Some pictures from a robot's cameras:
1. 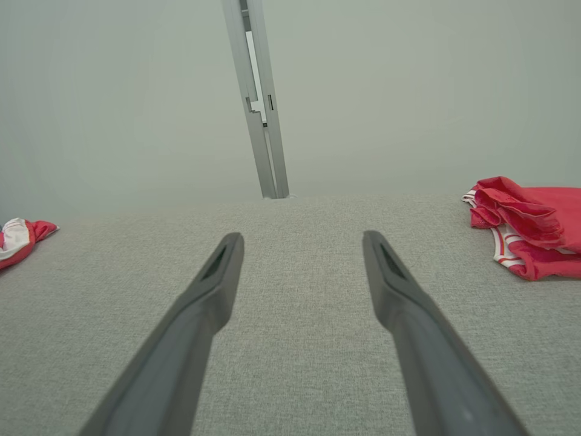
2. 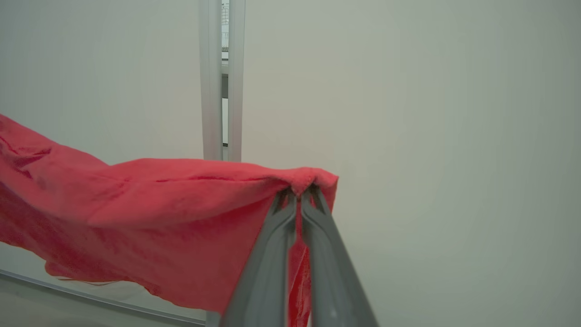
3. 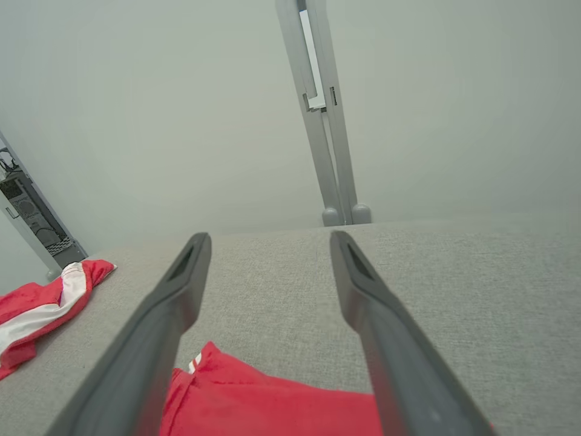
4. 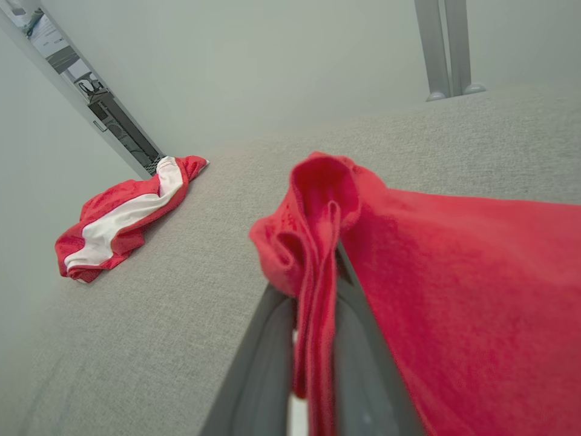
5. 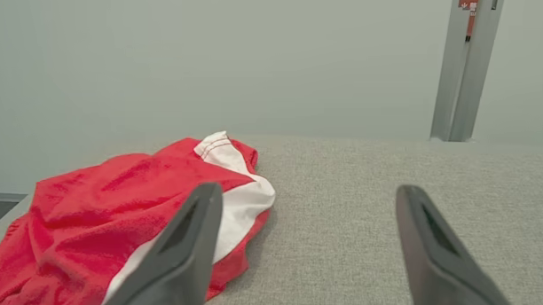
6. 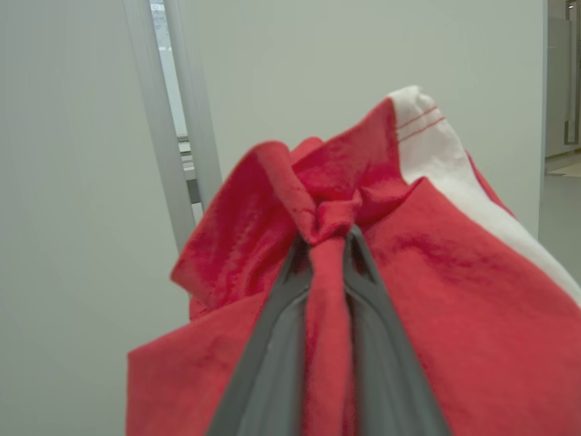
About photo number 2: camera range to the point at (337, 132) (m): 0.441
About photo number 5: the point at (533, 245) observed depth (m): 0.297
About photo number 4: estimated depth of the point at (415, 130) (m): 0.293
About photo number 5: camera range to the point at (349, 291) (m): 0.267
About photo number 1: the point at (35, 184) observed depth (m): 0.908
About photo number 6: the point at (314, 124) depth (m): 0.616
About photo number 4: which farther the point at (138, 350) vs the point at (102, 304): point at (102, 304)
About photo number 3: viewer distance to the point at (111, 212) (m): 0.917
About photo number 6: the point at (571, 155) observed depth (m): 3.930
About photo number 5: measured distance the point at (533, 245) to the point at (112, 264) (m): 0.284
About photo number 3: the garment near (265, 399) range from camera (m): 0.192
